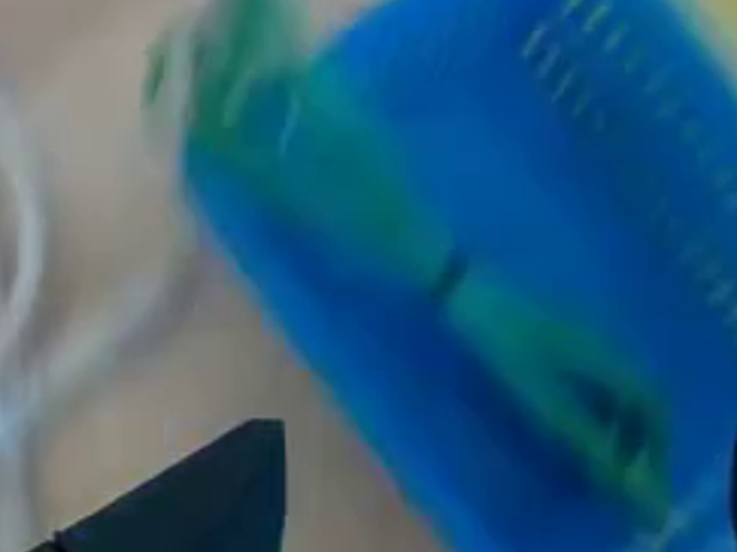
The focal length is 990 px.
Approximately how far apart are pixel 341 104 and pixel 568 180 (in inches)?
3.36

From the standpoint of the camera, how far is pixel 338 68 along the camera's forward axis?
214 mm

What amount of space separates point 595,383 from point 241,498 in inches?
6.46

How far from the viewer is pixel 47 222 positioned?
0.813 feet

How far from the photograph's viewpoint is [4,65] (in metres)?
0.251

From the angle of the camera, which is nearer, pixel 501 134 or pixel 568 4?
pixel 568 4

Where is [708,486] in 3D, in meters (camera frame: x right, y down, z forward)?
(0.088, 0.055, 0.249)

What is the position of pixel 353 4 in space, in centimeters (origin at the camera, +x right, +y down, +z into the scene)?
(-0.4, -7.4, 26.9)

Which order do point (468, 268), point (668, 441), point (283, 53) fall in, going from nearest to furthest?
point (283, 53)
point (468, 268)
point (668, 441)

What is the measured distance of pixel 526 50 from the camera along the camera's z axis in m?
0.267

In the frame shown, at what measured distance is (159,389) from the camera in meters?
0.246

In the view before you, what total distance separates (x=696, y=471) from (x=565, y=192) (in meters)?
0.082

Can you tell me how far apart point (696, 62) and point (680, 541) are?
114 mm

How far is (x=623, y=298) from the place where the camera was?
0.868 ft

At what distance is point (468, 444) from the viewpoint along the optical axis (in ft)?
0.825

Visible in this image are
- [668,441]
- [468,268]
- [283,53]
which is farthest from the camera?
[668,441]

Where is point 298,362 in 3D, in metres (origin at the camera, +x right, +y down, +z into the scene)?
(-0.017, 0.022, 0.253)

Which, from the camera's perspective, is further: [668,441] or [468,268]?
[668,441]

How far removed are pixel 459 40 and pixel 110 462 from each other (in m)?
0.137

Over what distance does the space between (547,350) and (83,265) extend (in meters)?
0.116

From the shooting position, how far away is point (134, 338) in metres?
0.247

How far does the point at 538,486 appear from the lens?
0.254 m
